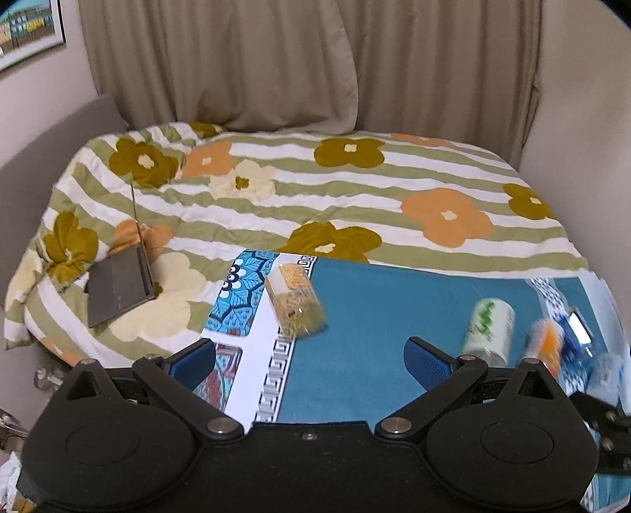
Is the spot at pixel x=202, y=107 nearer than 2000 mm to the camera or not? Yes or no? yes
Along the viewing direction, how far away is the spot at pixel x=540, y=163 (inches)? 34.9 in
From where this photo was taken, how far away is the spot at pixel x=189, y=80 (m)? 1.219 m
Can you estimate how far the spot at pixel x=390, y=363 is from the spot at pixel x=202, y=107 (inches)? 62.6 in
